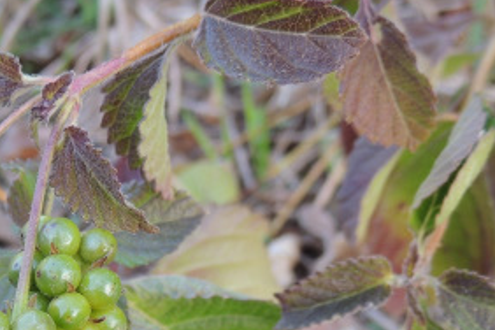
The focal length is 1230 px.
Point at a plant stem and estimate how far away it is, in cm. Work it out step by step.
Pixel: (34, 223)
Edge pixels: (14, 318), (55, 125)
Size in the image = √((55 − 14)² + (318 − 125)²) = 197 px
Physical size ≈ 2.6 cm
Depth = focal length × physical size / size in the image = 1230 × 2.6 / 197 = 16.2 cm
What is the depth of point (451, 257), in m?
0.249
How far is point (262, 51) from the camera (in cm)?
18.3
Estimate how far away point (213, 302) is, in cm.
21.6
